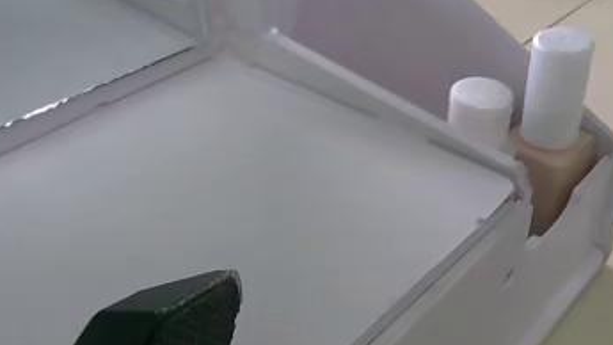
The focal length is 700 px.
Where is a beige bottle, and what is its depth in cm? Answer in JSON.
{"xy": [555, 150], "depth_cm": 29.2}
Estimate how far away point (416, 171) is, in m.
0.220
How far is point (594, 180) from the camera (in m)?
0.299
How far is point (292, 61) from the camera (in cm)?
25.0
